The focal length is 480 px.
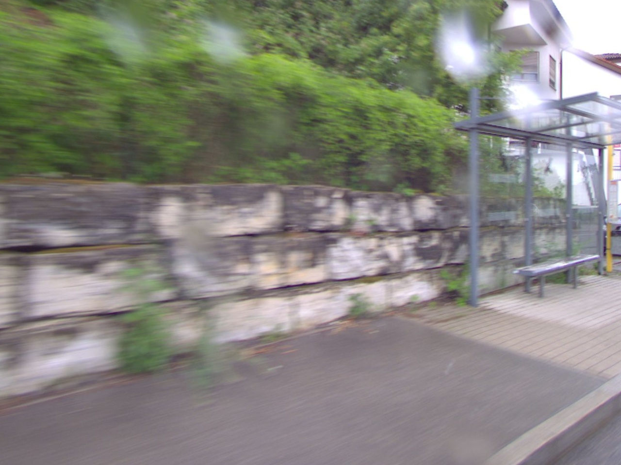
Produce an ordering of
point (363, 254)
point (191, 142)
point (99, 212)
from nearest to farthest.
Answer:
1. point (99, 212)
2. point (191, 142)
3. point (363, 254)

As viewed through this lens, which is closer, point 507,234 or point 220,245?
point 220,245

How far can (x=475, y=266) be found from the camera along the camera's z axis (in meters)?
6.79

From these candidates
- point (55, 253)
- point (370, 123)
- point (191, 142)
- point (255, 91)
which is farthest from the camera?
point (370, 123)

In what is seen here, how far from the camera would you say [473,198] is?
7056mm

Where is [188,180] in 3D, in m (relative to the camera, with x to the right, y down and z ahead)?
(-1.26, -0.52, 5.08)

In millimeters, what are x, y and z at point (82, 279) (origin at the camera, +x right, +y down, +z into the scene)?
(-1697, 331, 3699)

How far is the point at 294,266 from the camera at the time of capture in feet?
16.0

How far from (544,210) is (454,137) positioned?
2.50 meters

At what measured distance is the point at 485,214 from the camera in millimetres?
7078

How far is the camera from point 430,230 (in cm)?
644

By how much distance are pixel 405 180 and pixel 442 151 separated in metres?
0.80

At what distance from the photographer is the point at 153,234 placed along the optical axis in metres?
4.26

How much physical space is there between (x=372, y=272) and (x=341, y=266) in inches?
21.3

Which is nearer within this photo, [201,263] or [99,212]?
[99,212]

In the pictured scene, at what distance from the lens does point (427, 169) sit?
710 centimetres

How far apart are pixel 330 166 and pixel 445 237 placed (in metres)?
1.93

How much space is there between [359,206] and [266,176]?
1155 mm

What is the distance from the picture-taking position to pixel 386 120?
638cm

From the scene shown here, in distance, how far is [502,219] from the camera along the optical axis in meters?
7.49

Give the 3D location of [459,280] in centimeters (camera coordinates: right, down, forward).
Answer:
(204, 62, 654)

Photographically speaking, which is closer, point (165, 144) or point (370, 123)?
point (165, 144)

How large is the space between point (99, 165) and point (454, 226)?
4586mm
